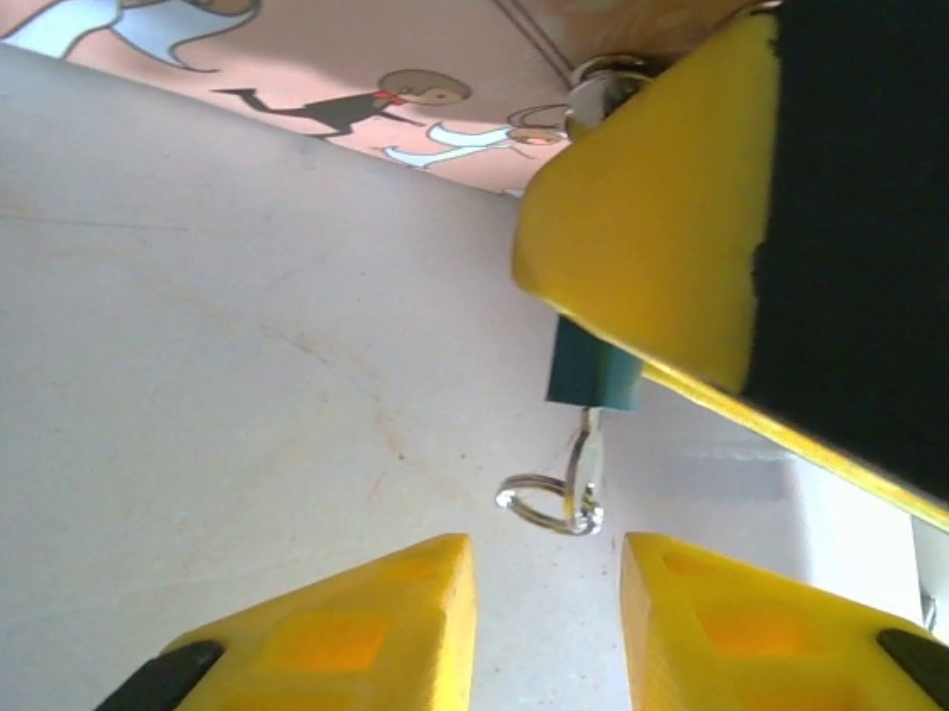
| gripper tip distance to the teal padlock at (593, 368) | 1.3 in. |
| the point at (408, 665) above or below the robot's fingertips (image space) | Below. |
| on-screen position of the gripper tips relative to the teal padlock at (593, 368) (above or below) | Below. |
